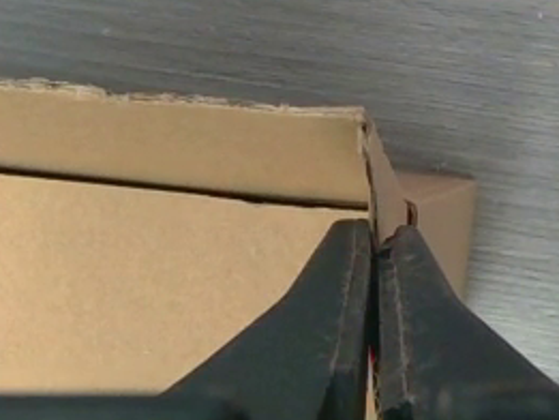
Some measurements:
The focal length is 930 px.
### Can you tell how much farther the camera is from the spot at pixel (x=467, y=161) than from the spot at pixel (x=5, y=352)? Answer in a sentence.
The gap is 15.3 centimetres.

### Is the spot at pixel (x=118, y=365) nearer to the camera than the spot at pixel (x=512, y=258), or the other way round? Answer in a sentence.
That would be the spot at pixel (x=118, y=365).

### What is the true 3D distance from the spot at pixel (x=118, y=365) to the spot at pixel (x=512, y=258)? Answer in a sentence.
The distance is about 20.1 centimetres.

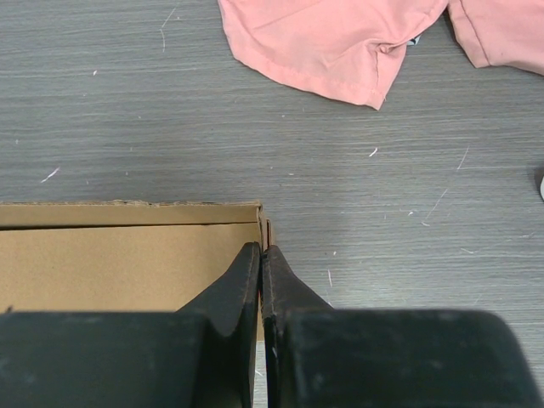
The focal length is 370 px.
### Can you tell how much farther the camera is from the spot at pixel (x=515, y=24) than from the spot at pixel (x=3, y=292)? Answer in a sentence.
The gap is 19.3 centimetres.

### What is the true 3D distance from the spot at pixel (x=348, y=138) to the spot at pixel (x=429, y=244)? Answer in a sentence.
The distance is about 13.5 centimetres.

